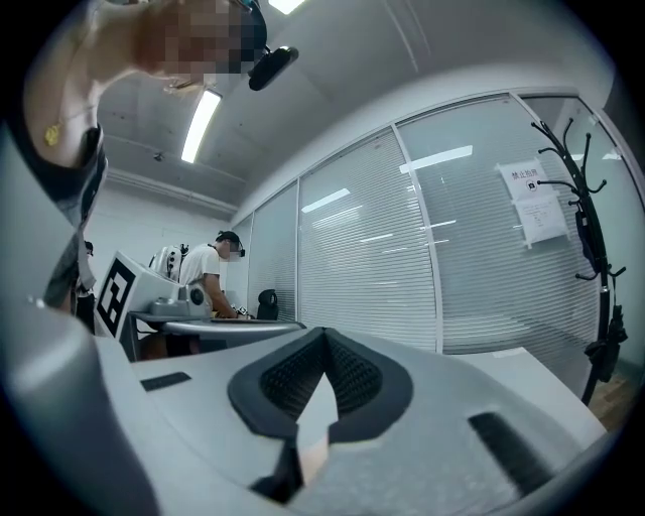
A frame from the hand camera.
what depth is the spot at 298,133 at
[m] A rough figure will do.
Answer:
Roughly 1.8 meters.
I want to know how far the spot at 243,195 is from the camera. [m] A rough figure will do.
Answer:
Depth: 2.8 meters.
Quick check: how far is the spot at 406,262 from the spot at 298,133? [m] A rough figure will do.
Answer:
That's roughly 2.2 meters.
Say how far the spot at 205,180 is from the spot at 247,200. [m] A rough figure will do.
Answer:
Estimated: 1.3 meters.
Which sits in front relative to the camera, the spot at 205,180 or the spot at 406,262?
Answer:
The spot at 406,262 is nearer the lens.
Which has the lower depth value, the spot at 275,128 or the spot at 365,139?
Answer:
The spot at 365,139 is the nearer one.
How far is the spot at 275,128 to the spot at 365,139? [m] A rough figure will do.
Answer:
Somewhere around 1.8 meters.
